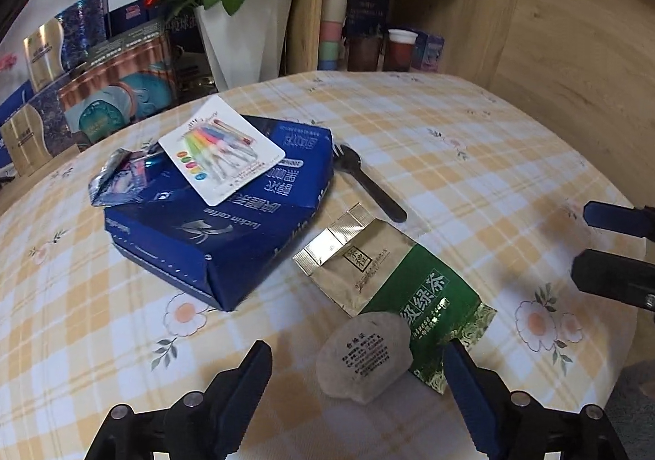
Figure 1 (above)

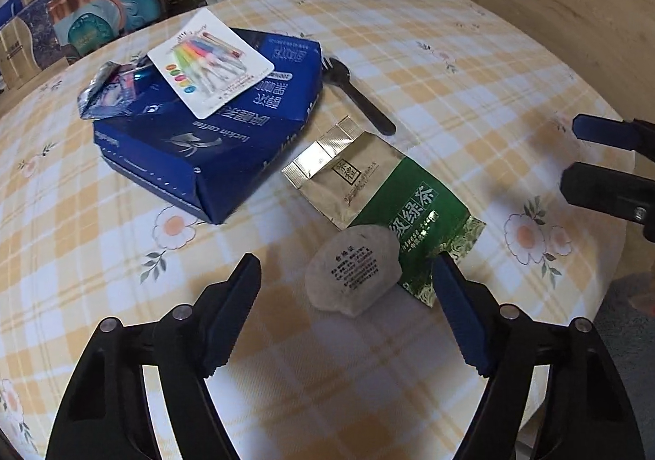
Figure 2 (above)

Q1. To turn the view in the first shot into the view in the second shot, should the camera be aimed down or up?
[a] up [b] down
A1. [b] down

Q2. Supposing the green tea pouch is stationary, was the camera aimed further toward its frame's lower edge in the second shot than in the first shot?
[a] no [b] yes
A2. [b] yes

